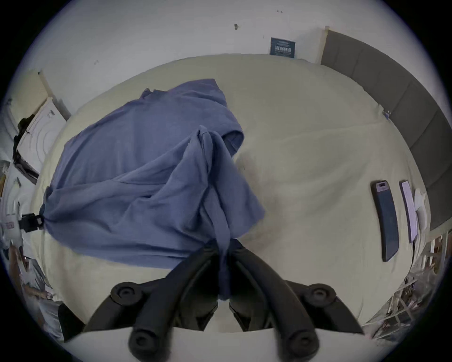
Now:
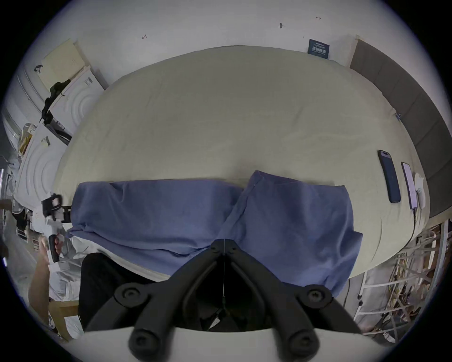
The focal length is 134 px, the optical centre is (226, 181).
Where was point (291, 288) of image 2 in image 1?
on the gripper
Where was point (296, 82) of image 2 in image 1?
[236, 95]
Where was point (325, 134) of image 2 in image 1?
[272, 193]
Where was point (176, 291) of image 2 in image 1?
on the gripper
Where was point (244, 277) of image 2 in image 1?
on the gripper
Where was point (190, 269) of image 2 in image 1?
on the gripper
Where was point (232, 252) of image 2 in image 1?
on the gripper
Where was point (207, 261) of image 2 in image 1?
on the gripper
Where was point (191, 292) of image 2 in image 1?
on the gripper
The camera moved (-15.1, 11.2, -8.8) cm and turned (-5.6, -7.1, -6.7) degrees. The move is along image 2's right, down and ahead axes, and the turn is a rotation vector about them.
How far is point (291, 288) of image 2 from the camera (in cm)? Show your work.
Same point in image 1: it moves with the camera, so can't triangulate
Estimated depth: about 4.3 cm
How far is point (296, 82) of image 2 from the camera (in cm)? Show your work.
Same point in image 1: (236, 95)
Lens distortion: too large to triangulate
Estimated depth: about 31.5 cm
